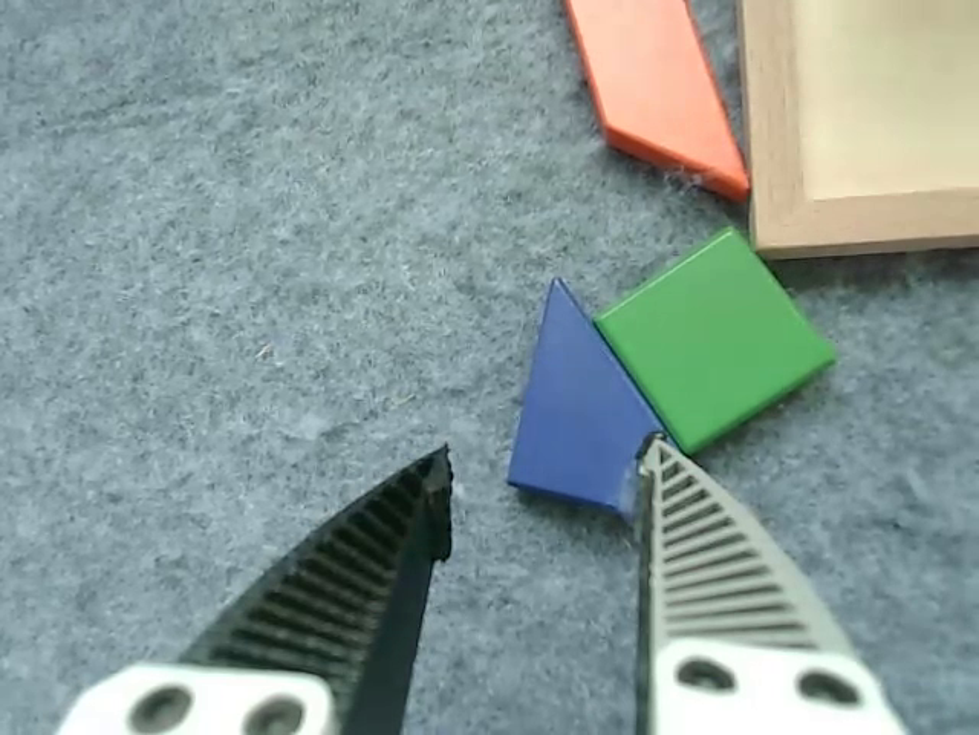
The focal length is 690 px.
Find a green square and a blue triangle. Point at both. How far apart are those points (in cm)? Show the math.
Green square: pixel (712, 340), depth ≈ 14.1 cm
Blue triangle: pixel (586, 420), depth ≈ 14.4 cm
Gap in the image plane ≈ 3.0 cm
Depth gap = 14.4 − 14.1 = 0.3 cm
Distance = √(gap in the image plane² + depth gap²) = √(3.0² + 0.3²) = 3.0 cm
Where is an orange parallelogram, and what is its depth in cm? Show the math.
Pixel: (653, 91)
Edges: (600, 119), (713, 79)
Apparent span = √((713 − 600)² + (119 − 79)²) = 120 px
Actual span ≈ 2.5 cm
Depth = focal length × actual span / apparent span = 690 × 2.5 / 120 = 14.4 cm
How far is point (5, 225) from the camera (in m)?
0.204
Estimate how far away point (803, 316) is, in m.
0.138
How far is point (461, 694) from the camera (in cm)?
15.2
